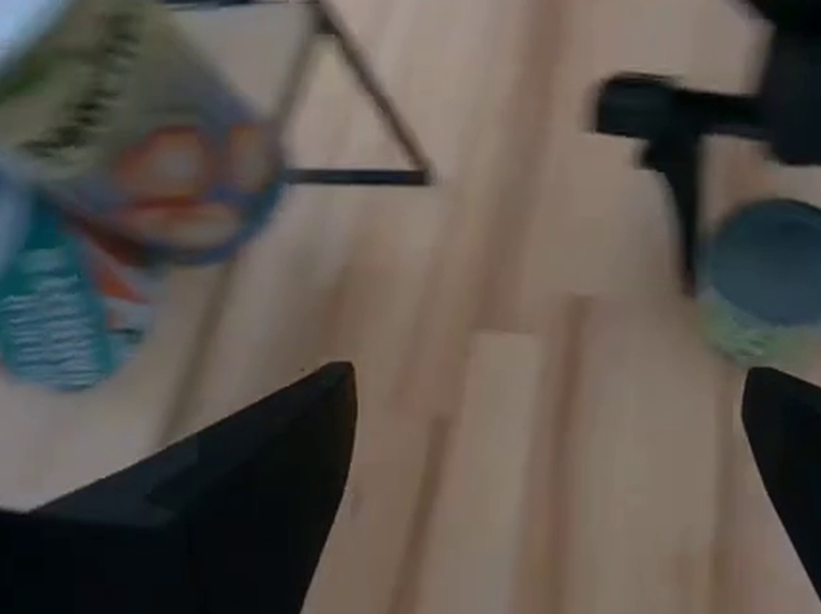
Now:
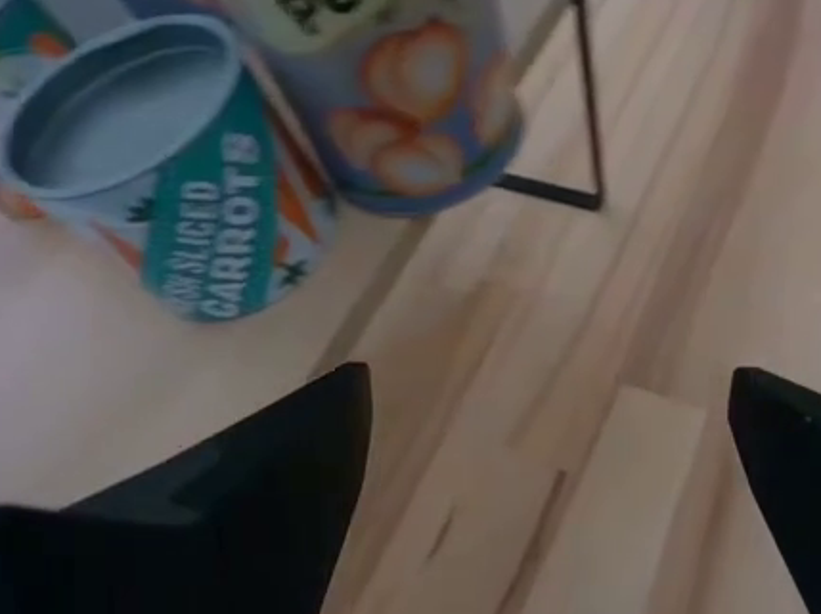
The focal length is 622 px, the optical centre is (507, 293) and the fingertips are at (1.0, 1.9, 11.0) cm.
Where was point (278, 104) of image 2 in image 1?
[74, 201]
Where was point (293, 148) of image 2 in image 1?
[99, 235]
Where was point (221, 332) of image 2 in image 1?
[89, 395]
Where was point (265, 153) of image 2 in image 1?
[66, 255]
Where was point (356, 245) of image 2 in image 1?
[183, 294]
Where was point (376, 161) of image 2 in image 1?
[169, 231]
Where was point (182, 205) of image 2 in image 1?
[7, 316]
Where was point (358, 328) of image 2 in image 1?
[200, 361]
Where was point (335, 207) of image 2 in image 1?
[157, 269]
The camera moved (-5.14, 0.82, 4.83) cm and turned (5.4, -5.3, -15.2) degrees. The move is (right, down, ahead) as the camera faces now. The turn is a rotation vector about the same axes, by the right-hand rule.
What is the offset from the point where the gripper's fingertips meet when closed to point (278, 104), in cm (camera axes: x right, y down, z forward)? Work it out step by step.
Same point in image 1: (74, 201)
Lens distortion: small
Without the rotation = (74, 201) rotated by (-5.4, 5.3, 15.2) degrees = (188, 168)
Shift in x = 188 - 278 = -90 px
Pixels from centre = 188 - 507 = -319 px
Depth = (focal length × move right - pixels from centre × move ahead) / shift = (622 × (-5.14) - (-319) × 4.83) / (-90) = (-3197.08 - (-1540.77)) / (-90) = -1656.31 / (-90) = 18.4 cm
Right of the camera = (x - centre x) × depth / focal length = (278 - 507) × 18.4 / 622 = -6.8 cm
Down from the camera = (y - centre y) × depth / focal length = (104 - 293) × 18.4 / 622 = -5.6 cm
From the fingertips = (right, down, depth) - fingertips = (-6.8, -5.6, 18.4) - (1.0, 1.9, 11.0) = (-7.8, -7.5, 7.4) cm
Would closing now pinch that exact spot? no
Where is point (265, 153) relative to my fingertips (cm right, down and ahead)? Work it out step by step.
Same point in image 1: (66, 255)
Lens distortion: small
Without the rotation = (66, 255) rotated by (-5.4, 5.3, 15.2) degrees = (166, 214)
Shift in x = 166 - 265 = -99 px
Pixels from centre = 166 - 507 = -341 px
Depth = (focal length × move right - pixels from centre × move ahead) / shift = (622 × (-5.14) - (-341) × 4.83) / (-99) = (-3197.08 - (-1647.03)) / (-99) = -1550.05 / (-99) = 15.7 cm
Right of the camera = (x - centre x) × depth / focal length = (265 - 507) × 15.7 / 622 = -6.1 cm
Down from the camera = (y - centre y) × depth / focal length = (153 - 293) × 15.7 / 622 = -3.5 cm
From the fingertips = (right, down, depth) - fingertips = (-6.1, -3.5, 15.7) - (1.0, 1.9, 11.0) = (-7.1, -5.4, 4.7) cm
Would closing now pinch that exact spot? no
